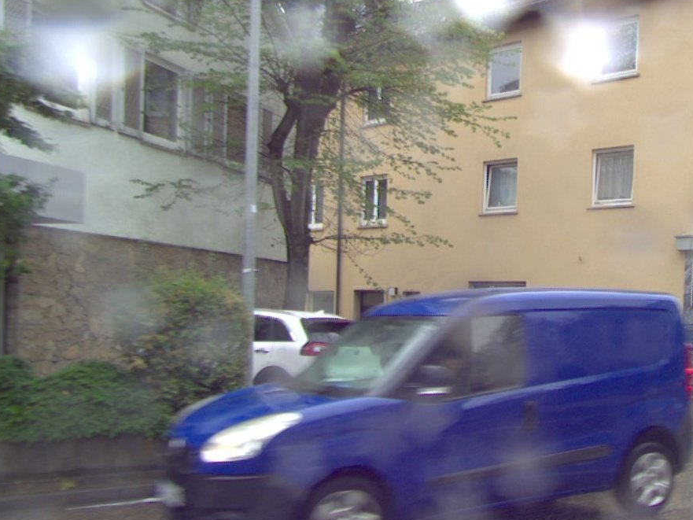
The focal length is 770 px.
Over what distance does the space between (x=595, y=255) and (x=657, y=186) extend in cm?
206

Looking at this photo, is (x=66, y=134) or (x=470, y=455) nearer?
(x=470, y=455)

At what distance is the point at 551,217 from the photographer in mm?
18352

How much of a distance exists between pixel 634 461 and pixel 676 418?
0.61m

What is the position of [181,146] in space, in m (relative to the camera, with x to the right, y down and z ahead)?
(-2.88, -1.92, 14.62)

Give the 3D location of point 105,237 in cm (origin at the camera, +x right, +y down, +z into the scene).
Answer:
(-381, -31, 1321)

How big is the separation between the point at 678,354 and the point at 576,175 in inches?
487

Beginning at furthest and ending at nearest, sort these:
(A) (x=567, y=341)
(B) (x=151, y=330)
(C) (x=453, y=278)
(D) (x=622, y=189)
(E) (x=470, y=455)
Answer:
(C) (x=453, y=278) > (D) (x=622, y=189) > (B) (x=151, y=330) > (A) (x=567, y=341) > (E) (x=470, y=455)

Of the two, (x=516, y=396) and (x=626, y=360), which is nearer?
(x=516, y=396)

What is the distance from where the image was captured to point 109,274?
13.3 metres

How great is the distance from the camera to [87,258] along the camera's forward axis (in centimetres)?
1286

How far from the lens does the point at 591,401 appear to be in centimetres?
567

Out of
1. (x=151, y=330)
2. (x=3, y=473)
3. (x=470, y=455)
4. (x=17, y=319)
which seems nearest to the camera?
(x=470, y=455)

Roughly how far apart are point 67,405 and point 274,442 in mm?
3134

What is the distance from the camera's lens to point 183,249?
584 inches

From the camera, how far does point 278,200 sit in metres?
15.1

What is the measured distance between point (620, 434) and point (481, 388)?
1420mm

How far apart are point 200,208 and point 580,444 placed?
422 inches

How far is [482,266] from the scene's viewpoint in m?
19.7

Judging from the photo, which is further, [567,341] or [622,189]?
[622,189]

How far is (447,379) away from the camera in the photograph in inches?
207

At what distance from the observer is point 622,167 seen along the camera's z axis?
57.3 ft

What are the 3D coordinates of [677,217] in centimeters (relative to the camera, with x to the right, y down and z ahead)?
(719, -92, 1615)
